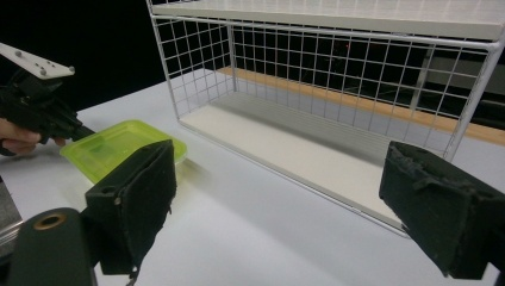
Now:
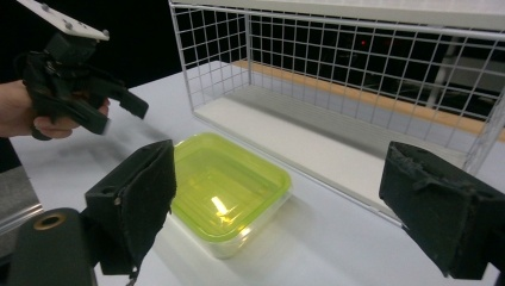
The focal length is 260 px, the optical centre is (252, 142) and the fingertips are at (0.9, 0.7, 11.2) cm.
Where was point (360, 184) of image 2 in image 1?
[342, 185]
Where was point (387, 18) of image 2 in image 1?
[362, 27]
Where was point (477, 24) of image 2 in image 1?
[443, 32]
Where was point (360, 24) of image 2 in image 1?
[337, 33]
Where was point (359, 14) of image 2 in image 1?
[335, 24]
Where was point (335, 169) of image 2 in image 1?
[318, 172]
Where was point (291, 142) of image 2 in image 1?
[275, 147]
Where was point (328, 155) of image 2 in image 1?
[311, 159]
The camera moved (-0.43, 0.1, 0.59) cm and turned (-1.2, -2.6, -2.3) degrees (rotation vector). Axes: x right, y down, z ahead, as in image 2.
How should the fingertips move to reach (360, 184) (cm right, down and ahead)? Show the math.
Match in image 1: (342, 185)
Lens distortion: small
Without the rotation = (342, 185) rotated by (1.2, 2.6, 2.3) degrees = (353, 184)
Disparity in x = 353 − 360 = -7 px, too small to triangulate
Estimated depth ≈ 30.1 cm
Right of the camera = (x − centre x) × depth ÷ focal length = (360 − 252) × 30.1 ÷ 260 = 12.5 cm
Down from the camera = (y − centre y) × depth ÷ focal length = (184 − 142) × 30.1 ÷ 260 = 4.9 cm
Offset = (right, down, depth) − fingertips = (12.5, 4.9, 30.1) − (0.9, 0.7, 11.2) = (11.6, 4.2, 18.9) cm
Between the fingers? no
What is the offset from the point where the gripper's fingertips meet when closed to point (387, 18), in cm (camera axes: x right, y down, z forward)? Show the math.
Match in image 1: (362, 27)
Lens distortion: small
Without the rotation = (362, 27) rotated by (1.2, 2.6, 2.3) degrees = (382, 23)
Disparity in x = 382 − 387 = -5 px, too small to triangulate
Estimated depth ≈ 21.1 cm
Right of the camera ≈ 11.1 cm
Down from the camera ≈ -10.2 cm
Offset = (right, down, depth) − fingertips = (11.1, -10.2, 21.1) − (0.9, 0.7, 11.2) = (10.2, -10.9, 9.9) cm
Between the fingers? no
